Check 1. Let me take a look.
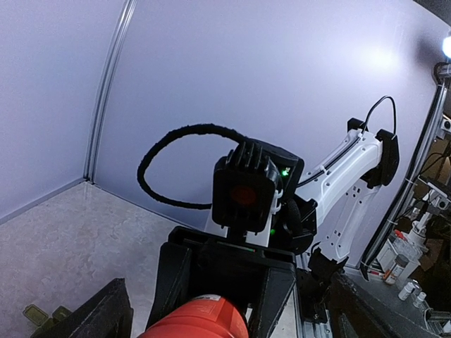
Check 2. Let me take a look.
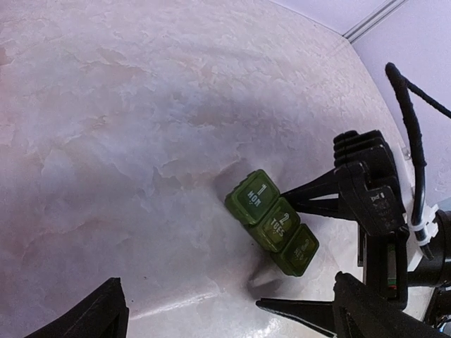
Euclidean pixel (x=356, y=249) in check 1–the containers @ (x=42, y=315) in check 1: 86.7cm
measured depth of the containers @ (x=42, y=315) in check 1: 26.9cm
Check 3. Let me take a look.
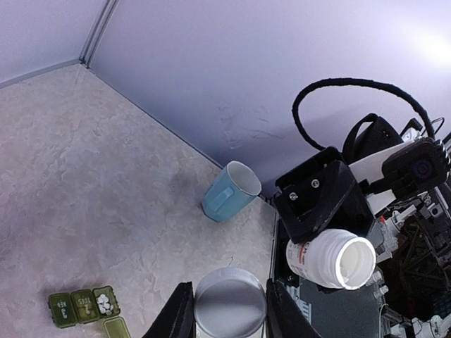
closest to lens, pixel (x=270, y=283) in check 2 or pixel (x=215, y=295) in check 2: pixel (x=215, y=295) in check 2
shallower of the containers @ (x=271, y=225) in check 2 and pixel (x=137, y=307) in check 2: pixel (x=137, y=307) in check 2
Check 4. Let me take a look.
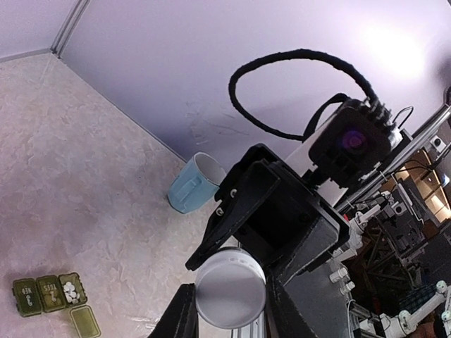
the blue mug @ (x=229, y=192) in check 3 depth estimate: 44.3cm
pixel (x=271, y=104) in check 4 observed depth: 64.1cm
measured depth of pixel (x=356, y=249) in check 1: 73.3cm
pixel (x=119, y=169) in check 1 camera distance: 79.5cm
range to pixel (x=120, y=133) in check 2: 17.3cm
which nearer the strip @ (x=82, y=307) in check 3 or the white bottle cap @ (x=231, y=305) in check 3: the white bottle cap
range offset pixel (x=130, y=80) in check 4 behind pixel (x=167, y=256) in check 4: 23.9cm
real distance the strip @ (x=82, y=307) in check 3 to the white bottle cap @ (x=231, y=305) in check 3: 25.2cm
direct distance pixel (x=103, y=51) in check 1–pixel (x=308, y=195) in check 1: 71.1cm
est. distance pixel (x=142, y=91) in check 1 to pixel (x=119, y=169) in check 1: 27.2cm
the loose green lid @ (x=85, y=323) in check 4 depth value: 21.5cm
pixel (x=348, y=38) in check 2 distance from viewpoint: 66.2cm
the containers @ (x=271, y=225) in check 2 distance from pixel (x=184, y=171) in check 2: 7.8cm
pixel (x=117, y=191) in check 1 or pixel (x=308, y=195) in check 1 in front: pixel (x=308, y=195) in check 1
